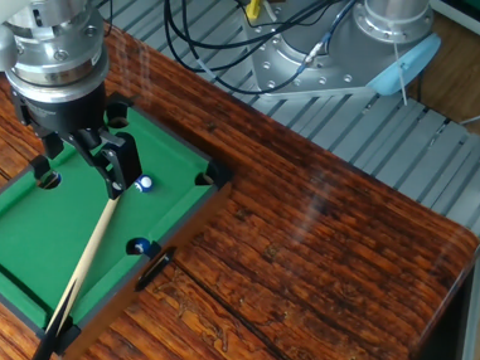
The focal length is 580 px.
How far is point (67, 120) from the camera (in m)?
0.520
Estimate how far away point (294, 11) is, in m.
0.945
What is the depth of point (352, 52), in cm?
89.4
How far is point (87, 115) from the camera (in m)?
0.527
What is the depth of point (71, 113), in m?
0.515
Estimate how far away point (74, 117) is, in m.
0.520
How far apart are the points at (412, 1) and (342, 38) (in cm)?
14.2
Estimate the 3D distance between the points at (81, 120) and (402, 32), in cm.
52.3
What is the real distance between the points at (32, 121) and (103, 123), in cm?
11.4
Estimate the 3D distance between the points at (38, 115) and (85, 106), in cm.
4.4
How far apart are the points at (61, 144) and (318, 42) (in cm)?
49.7
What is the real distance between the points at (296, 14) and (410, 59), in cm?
20.5
